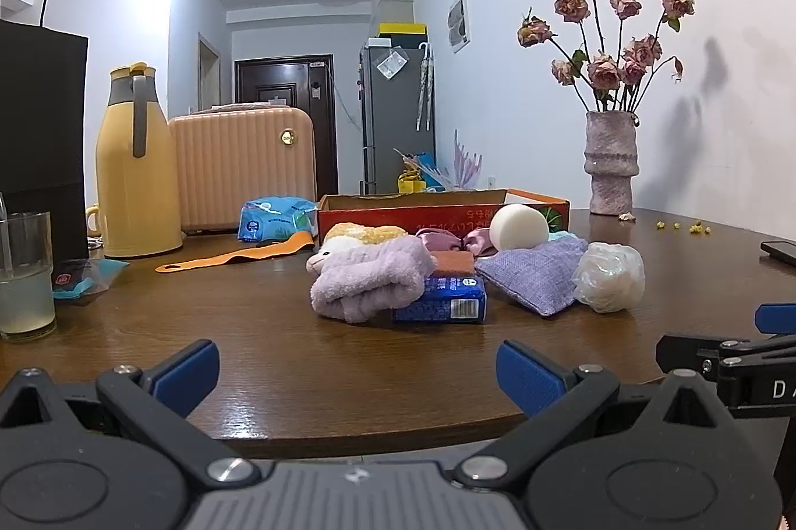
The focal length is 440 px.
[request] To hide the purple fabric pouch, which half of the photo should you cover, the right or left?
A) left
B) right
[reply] B)
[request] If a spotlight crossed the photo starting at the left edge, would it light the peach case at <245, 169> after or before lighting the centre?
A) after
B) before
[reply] B)
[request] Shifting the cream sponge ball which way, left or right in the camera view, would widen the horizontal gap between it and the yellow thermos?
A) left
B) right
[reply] B)
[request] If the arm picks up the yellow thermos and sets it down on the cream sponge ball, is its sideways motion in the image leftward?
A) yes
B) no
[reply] B)
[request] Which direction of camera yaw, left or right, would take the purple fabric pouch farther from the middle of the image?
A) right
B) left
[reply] B)
